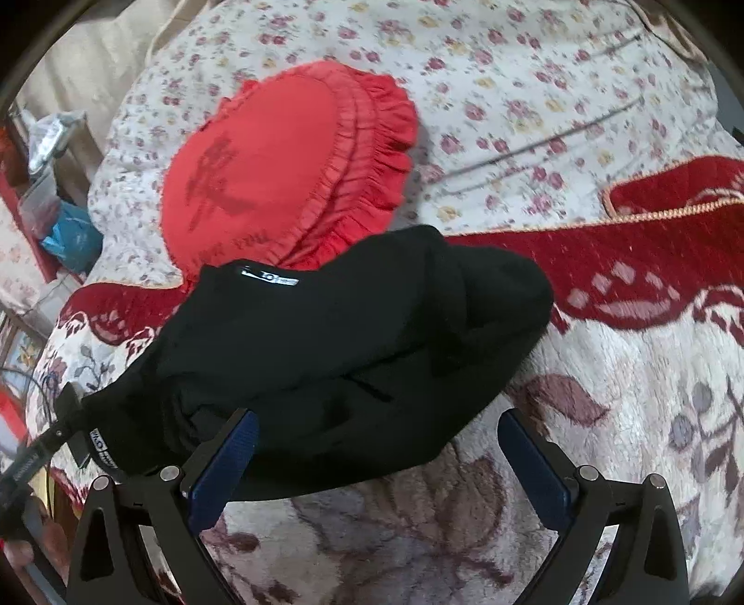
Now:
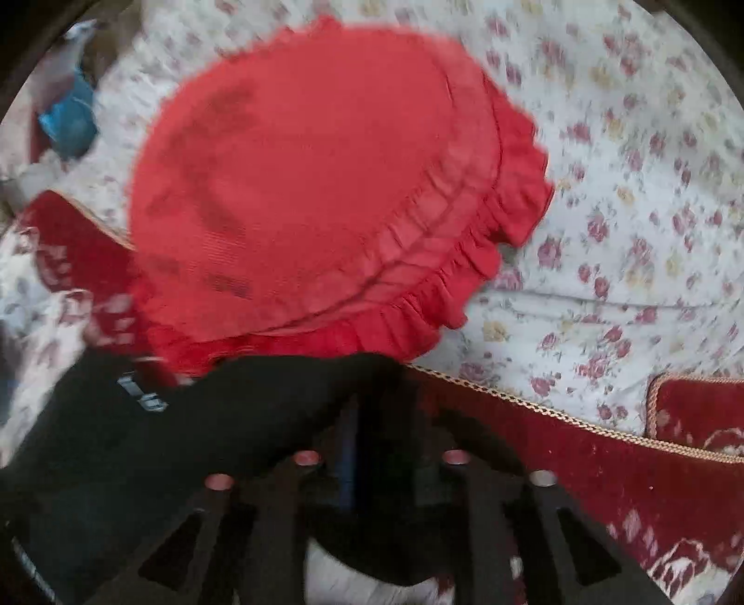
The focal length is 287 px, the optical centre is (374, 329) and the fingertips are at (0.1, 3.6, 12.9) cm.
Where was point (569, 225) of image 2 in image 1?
[453, 121]
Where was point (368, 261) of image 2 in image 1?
[326, 186]
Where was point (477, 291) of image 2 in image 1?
[417, 191]
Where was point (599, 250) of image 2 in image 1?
[484, 124]
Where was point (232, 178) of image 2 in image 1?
[237, 183]
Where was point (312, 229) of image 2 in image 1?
[290, 185]
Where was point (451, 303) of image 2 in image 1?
[389, 193]
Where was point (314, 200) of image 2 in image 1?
[285, 172]
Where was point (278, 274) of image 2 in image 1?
[281, 217]
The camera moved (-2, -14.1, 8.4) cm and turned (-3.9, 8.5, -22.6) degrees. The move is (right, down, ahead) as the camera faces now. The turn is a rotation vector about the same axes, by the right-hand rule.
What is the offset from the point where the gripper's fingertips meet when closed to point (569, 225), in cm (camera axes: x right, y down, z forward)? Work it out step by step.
In image 1: (453, 121)
Lens distortion: too large to triangulate
Depth by eye ≈ 20.6 cm
Right of the camera ≈ 17.9 cm
Down from the camera ≈ -9.6 cm
Offset = (right, down, depth) - fingertips = (17.9, -9.6, 20.6) - (0.1, 3.6, 12.9) = (17.8, -13.2, 7.7) cm
If I closed now, would that point be between the fingertips? no
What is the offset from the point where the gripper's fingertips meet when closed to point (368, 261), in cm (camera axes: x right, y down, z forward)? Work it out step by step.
In image 1: (326, 186)
Lens distortion: too large to triangulate
Depth by eye ≈ 16.6 cm
Right of the camera ≈ -0.4 cm
Down from the camera ≈ -4.1 cm
Offset = (right, down, depth) - fingertips = (-0.4, -4.1, 16.6) - (0.1, 3.6, 12.9) = (-0.5, -7.7, 3.7) cm
If I closed now, would that point be between the fingertips? no
